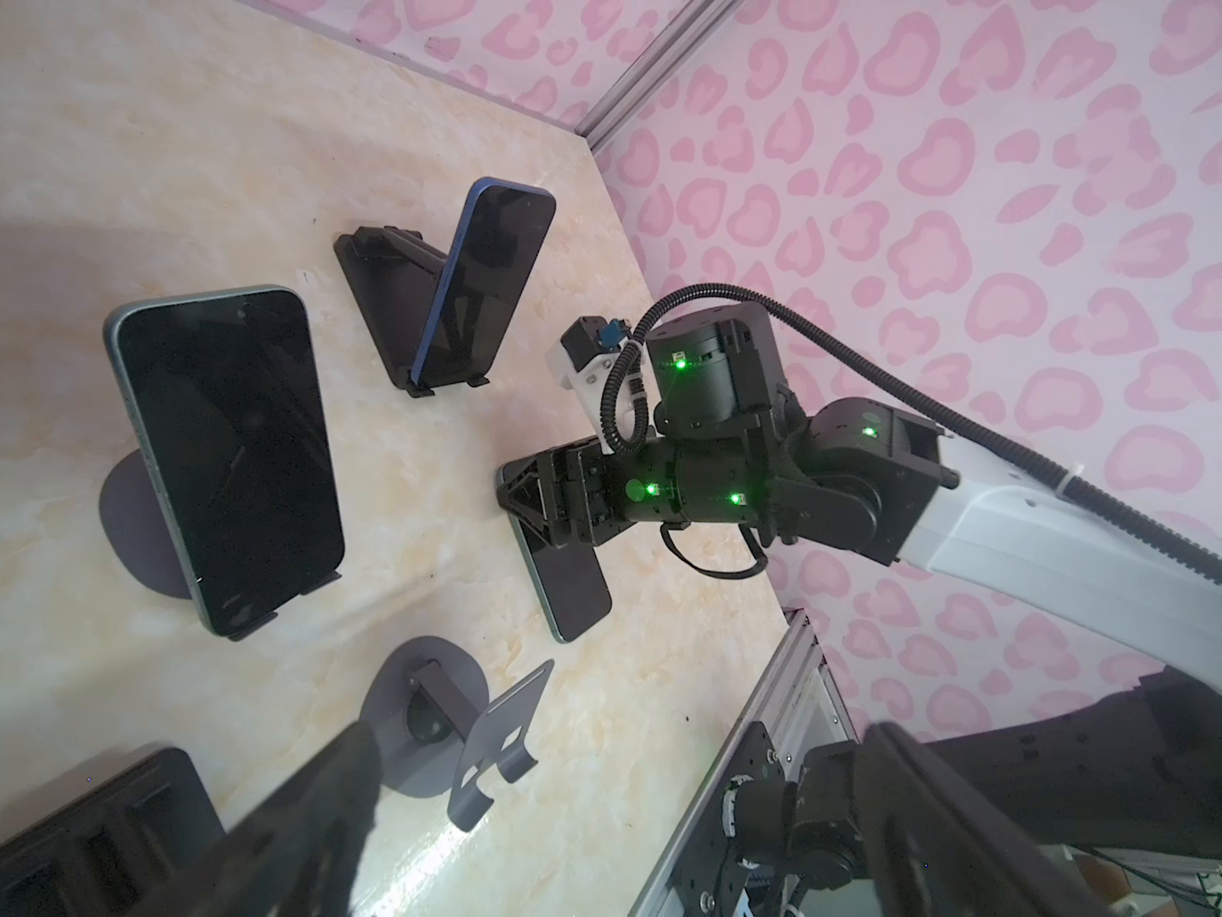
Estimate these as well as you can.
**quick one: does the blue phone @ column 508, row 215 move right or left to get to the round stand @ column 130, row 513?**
left

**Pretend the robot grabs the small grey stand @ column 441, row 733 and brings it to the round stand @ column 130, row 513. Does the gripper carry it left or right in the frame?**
left

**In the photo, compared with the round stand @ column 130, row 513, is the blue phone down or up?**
up

